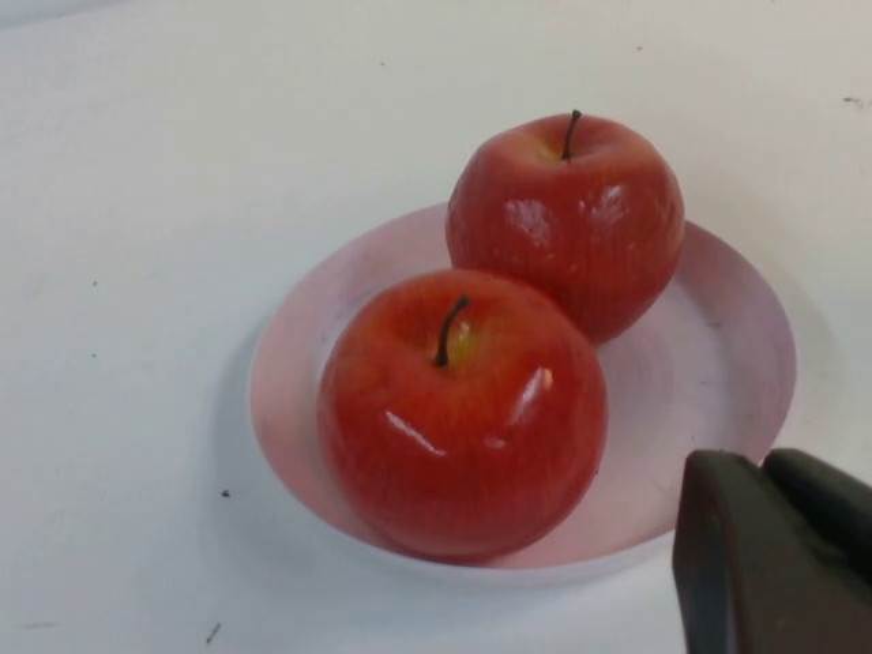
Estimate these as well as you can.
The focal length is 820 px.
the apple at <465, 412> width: 3.2 inches
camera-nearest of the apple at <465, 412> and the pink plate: The apple
